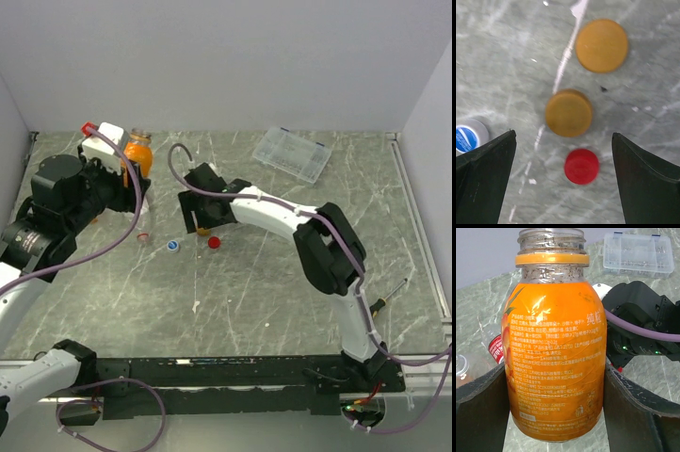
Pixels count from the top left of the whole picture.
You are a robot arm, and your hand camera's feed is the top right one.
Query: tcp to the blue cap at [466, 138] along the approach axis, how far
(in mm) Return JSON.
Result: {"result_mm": 15}
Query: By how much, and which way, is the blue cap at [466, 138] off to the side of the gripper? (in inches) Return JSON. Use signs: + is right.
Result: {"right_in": -3.4}
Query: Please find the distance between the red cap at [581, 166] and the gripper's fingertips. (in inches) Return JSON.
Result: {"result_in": 1.9}
